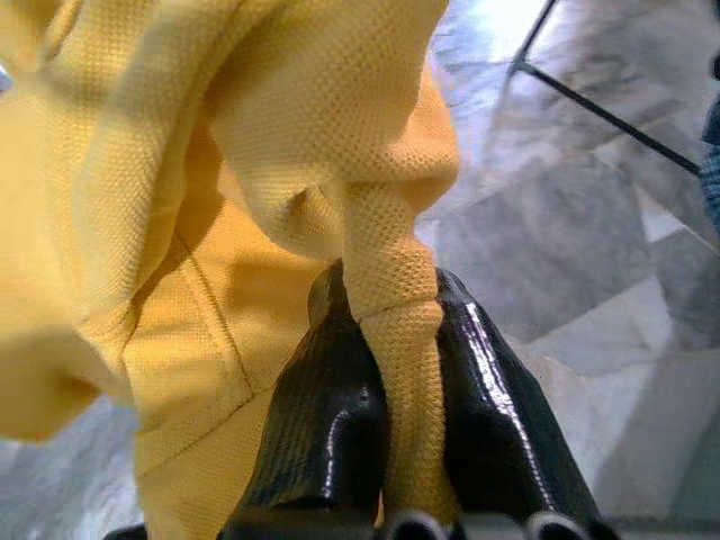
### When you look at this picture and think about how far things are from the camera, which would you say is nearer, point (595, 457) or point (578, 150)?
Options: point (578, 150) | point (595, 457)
point (595, 457)

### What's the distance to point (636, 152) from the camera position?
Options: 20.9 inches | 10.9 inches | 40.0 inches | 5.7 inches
40.0 inches

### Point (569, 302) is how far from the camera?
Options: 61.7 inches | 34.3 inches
34.3 inches

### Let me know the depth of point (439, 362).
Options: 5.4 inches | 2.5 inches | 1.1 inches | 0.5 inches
2.5 inches

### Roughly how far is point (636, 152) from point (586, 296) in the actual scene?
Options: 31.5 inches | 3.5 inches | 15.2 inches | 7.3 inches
15.2 inches

